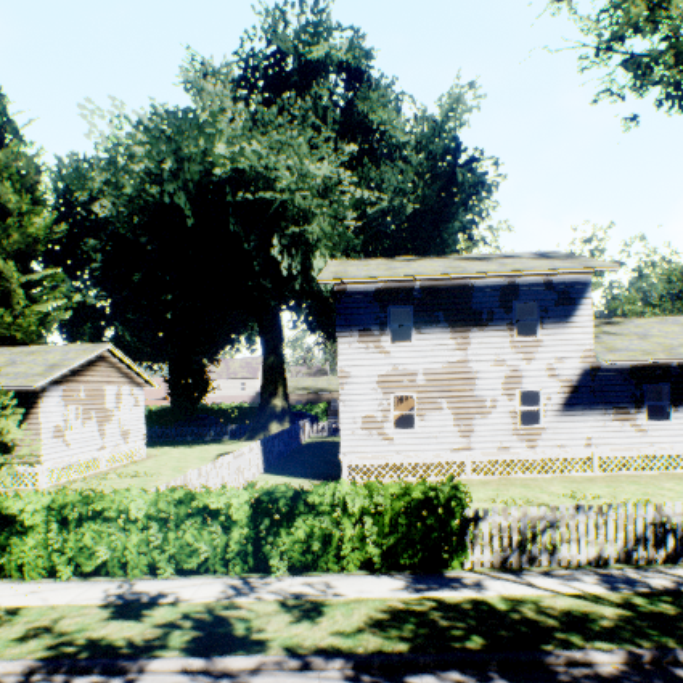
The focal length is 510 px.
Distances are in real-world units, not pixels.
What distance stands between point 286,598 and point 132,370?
992 inches

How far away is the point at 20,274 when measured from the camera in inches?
1106

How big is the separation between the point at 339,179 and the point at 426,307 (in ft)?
75.7

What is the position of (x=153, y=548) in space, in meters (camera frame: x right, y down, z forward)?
(-3.86, 4.30, 10.33)

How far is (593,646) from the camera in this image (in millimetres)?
6693

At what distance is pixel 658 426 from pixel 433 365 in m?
9.20

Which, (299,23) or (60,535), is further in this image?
(299,23)

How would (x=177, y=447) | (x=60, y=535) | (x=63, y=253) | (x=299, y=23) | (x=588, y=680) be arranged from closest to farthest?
(x=588, y=680) < (x=60, y=535) < (x=63, y=253) < (x=177, y=447) < (x=299, y=23)

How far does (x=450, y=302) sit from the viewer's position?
20800 millimetres

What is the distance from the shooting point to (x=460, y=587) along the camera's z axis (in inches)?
355

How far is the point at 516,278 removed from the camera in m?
20.7

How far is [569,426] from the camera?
65.7ft

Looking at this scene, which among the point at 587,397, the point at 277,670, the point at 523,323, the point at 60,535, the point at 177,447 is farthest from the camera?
the point at 177,447

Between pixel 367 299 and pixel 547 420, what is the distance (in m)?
8.67

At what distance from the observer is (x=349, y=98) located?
136ft

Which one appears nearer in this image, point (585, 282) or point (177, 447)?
point (585, 282)

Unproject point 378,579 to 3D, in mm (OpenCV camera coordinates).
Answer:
(730, 4655, 9594)

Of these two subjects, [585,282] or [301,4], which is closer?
[585,282]

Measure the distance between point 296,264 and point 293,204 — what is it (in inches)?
135

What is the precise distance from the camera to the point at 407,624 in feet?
25.0

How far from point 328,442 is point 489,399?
61.6 feet

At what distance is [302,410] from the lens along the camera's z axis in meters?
58.9

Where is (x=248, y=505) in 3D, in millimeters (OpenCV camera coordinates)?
(-1939, 3463, 10526)
